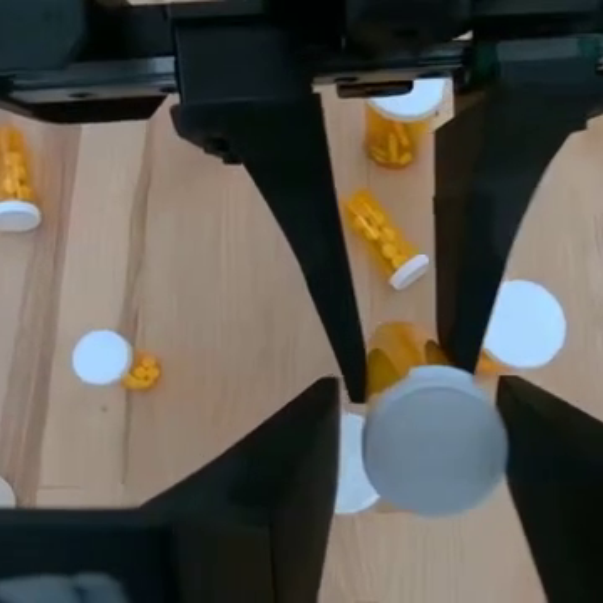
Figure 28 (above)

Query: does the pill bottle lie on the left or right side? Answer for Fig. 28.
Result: Right.
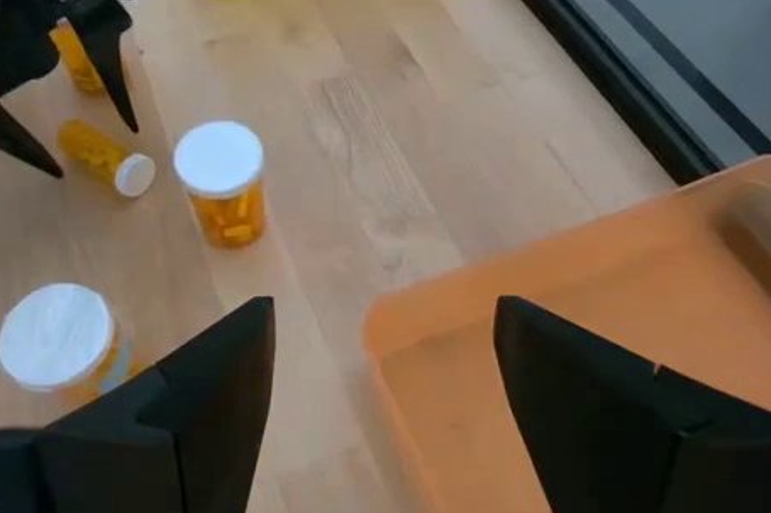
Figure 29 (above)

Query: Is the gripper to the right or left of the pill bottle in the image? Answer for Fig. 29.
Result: Right.
